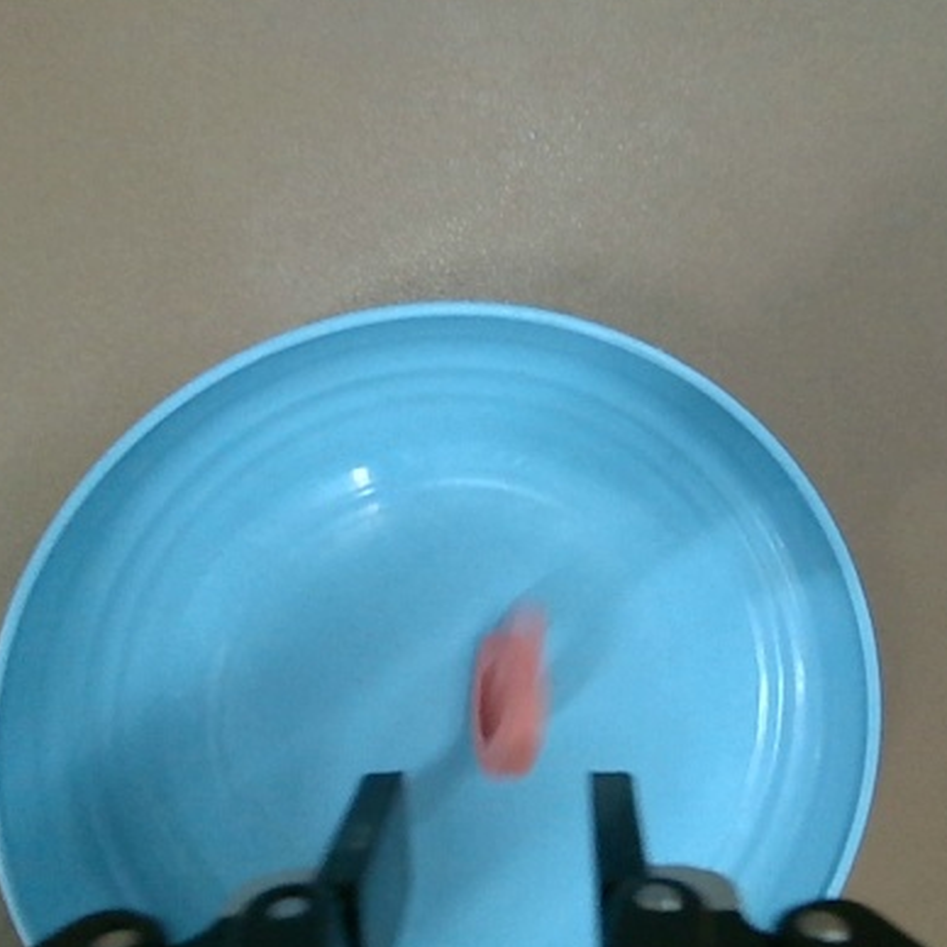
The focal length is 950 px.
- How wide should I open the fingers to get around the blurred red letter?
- Around 1.8 cm
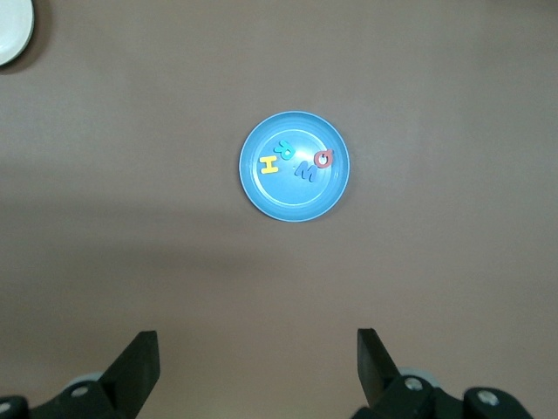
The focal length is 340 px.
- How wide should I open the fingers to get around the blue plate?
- Around 20.1 cm
